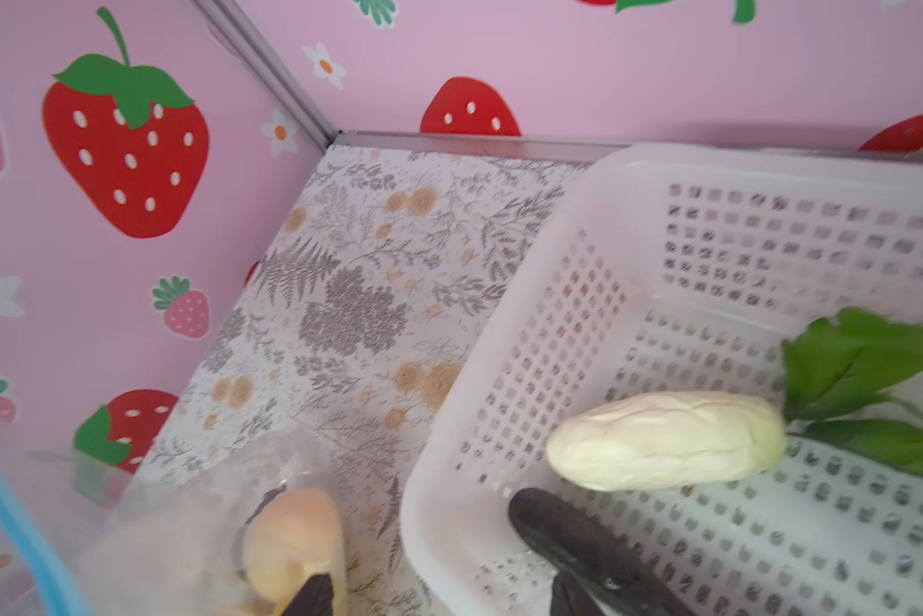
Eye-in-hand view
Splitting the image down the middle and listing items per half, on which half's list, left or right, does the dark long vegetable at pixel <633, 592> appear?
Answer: right
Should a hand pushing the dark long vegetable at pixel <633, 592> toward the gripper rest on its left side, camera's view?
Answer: no
